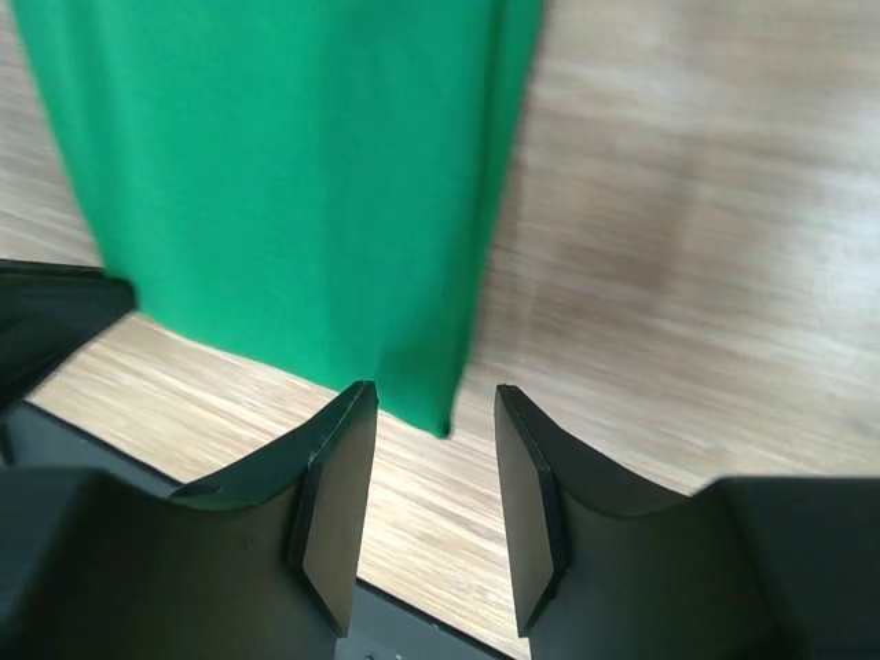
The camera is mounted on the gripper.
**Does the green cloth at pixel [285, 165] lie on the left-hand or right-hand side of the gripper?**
Left

